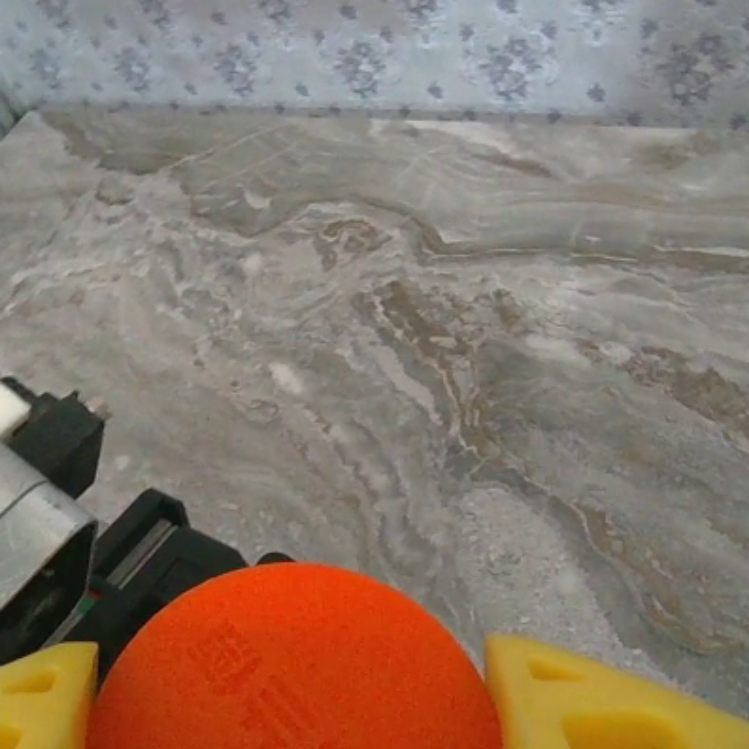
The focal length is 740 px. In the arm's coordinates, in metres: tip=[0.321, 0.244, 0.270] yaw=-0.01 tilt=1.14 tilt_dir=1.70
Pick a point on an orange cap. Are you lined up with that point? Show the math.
Orange cap: at (293, 712)
Going straight down, the gripper lands at: (284, 681)
Gap right in the picture ≈ 0.005 m
Gap up in the picture ≈ -0.008 m
Picture right, in the arm's axes = (cos(yaw), sin(yaw)) = (cos(-0.01), sin(-0.01)) = (1.000, -0.010)
Picture up, in the arm's axes = (-sin(yaw), cos(yaw)) = (0.010, 1.000)
Move = gap right · picture right + gap up · picture up = 0.005 · (1.000, -0.010) + (-0.008) · (0.010, 1.000) = (0.005, -0.008) m
New position = tip + move = (0.321, 0.244) + (0.005, -0.008) = (0.326, 0.236) m
Length of the move = √(0.005² + (-0.008)²) = 0.009 m
Lined up (within 0.02 m)? 0.009 < 0.02, so yes
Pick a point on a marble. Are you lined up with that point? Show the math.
Marble: at (534, 374)
Going straight down, the gripper lands at: (284, 681)
Gap right in the picture ≈ 0.074 m
Gap up in the picture ≈ 0.235 m
Picture right, in the arm's axes = (cos(yaw), sin(yaw)) = (cos(-0.01), sin(-0.01)) = (1.000, -0.010)
Picture up, in the arm's axes = (-sin(yaw), cos(yaw)) = (0.010, 1.000)
Move = gap right · picture right + gap up · picture up = 0.074 · (1.000, -0.010) + 0.235 · (0.010, 1.000) = (0.076, 0.234) m
New position = tip + move = (0.321, 0.244) + (0.076, 0.234) = (0.397, 0.478) m
Length of the move = √(0.076² + 0.234²) = 0.246 m
Lined up (within 0.02 m)? 0.246 ≥ 0.02, so no
